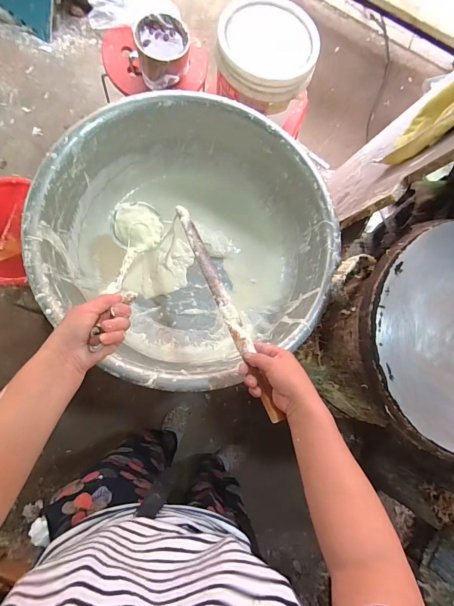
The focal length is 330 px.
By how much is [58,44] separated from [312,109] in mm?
1162

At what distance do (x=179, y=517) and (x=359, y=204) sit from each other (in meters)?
0.692

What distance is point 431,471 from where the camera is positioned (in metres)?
0.968

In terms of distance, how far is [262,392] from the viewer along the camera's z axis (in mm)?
481

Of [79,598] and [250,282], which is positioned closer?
[79,598]

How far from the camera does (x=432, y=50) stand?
1.741 meters

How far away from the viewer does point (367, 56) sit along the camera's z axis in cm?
169.5

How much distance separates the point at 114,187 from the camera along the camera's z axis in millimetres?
794

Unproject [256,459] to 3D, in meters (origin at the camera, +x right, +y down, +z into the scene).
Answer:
(0.131, 0.695, 1.397)

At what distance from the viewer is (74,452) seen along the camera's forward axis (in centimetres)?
117.1

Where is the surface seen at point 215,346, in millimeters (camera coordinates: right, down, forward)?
(-28, 105, 771)

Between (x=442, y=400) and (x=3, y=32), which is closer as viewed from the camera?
(x=442, y=400)

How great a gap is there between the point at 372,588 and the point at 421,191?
3.490ft

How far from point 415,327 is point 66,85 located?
164.8 cm

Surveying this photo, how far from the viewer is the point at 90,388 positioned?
118.4 cm

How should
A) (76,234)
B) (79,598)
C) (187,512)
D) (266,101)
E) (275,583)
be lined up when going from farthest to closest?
(266,101) → (76,234) → (187,512) → (275,583) → (79,598)

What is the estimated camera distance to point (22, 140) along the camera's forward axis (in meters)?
1.401

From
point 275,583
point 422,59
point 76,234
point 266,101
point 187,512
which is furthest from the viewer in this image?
point 422,59

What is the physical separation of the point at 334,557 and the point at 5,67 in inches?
76.75

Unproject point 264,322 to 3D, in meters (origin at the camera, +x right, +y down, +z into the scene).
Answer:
(0.090, 0.048, 0.770)

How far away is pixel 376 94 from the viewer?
1.684m

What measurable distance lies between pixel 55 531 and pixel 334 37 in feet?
7.126

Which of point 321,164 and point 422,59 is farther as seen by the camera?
point 422,59
